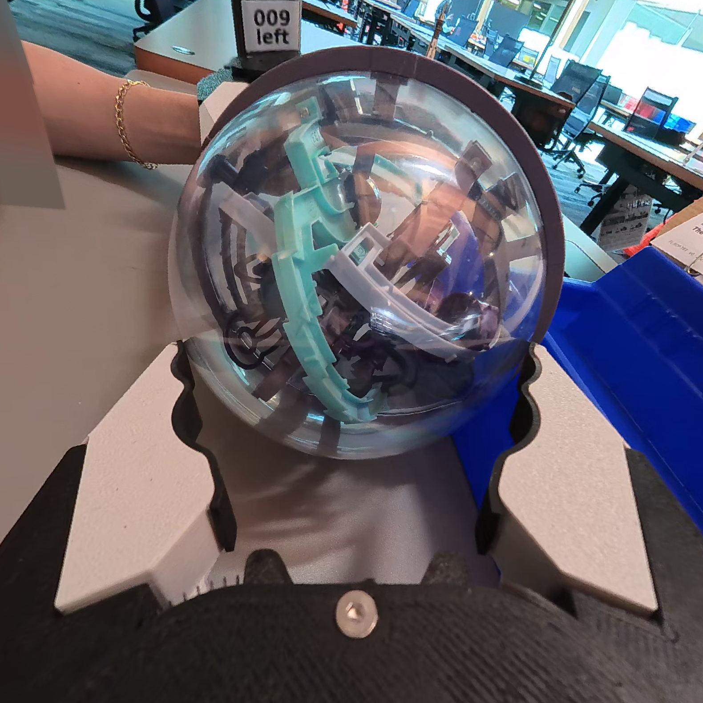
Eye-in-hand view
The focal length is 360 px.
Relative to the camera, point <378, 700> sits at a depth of 4 centimetres.
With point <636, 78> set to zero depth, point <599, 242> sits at -243 centimetres.
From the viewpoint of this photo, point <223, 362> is 12 centimetres away.
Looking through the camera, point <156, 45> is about 60 centimetres away.
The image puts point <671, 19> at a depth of 482 centimetres.
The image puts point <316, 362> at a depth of 11 centimetres.
